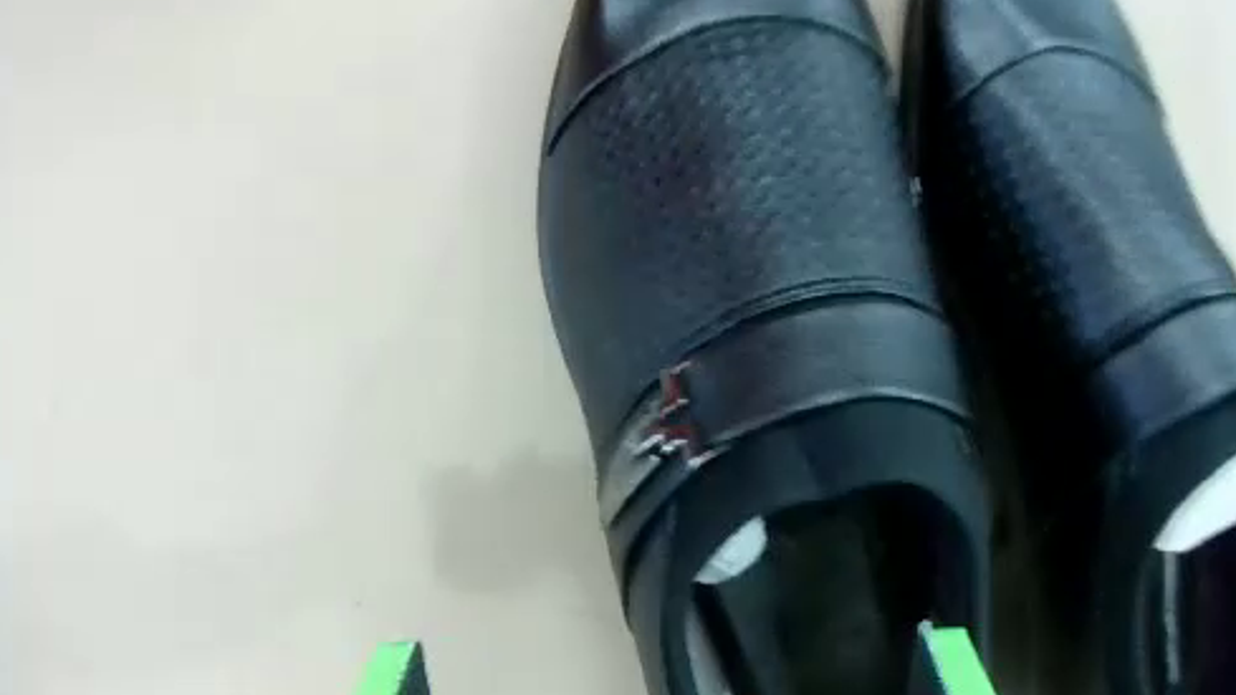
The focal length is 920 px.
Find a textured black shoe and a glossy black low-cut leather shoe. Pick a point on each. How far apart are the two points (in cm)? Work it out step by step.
Textured black shoe: at (1133, 377), depth ≈ 18.4 cm
Glossy black low-cut leather shoe: at (751, 329), depth ≈ 17.9 cm
Offset in the image plane ≈ 8.7 cm
Depth offset = 18.4 − 17.9 = 0.5 cm
Total distance = √(offset in the image plane² + depth offset²) = √(8.7² + 0.5²) = 8.7 cm
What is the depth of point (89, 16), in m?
0.213
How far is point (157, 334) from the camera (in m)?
0.229
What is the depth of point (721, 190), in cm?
19.4
